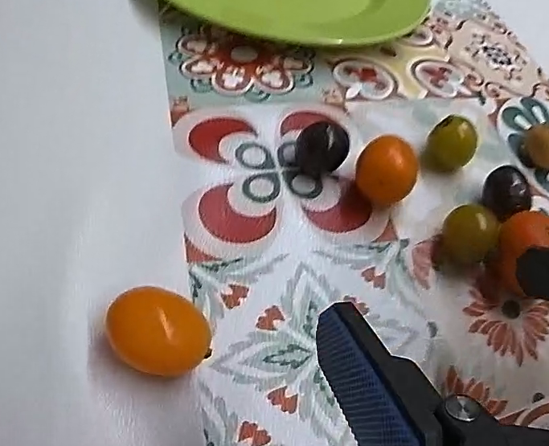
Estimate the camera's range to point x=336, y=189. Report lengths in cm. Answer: It's roughly 24.0 centimetres from the lens.
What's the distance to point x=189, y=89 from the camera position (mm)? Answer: Depth: 264 millimetres.
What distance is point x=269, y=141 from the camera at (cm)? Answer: Close to 25.1 centimetres.
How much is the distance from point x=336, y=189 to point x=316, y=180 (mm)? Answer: approx 11 millimetres
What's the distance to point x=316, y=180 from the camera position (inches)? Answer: 9.5 inches or so.
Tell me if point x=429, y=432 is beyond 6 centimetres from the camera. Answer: Yes.
